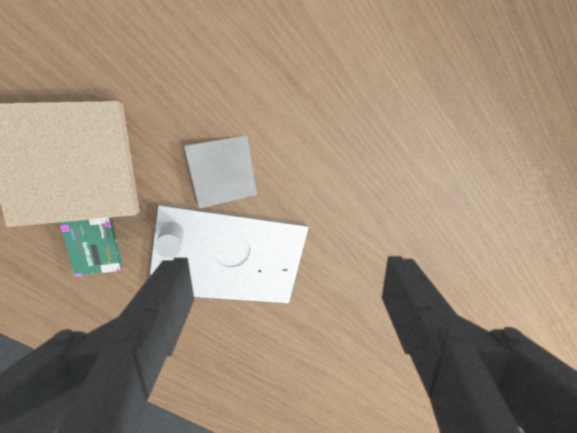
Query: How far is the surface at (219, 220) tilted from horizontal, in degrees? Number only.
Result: 0
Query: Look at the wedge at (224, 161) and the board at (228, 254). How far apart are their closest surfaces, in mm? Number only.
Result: 5
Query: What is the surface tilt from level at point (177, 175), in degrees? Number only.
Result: 0
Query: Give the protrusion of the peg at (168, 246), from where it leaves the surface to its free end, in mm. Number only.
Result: 44
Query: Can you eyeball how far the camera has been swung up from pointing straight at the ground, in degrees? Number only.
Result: 23
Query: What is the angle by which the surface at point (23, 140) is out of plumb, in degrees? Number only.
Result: 82
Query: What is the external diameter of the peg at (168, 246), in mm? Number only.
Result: 28
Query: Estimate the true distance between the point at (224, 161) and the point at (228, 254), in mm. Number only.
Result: 127
